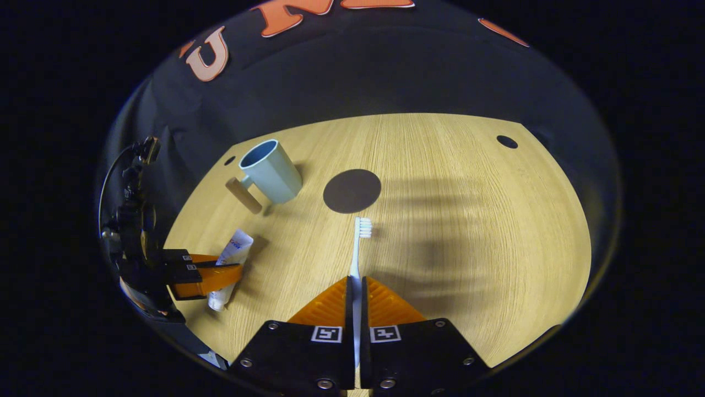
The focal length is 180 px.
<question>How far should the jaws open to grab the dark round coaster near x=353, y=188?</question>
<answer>Approx. 3 inches.</answer>
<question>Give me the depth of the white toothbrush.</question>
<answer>Approx. 7 inches.</answer>
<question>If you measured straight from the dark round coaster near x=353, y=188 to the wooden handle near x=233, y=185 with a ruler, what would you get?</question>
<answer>Approx. 7 inches.</answer>
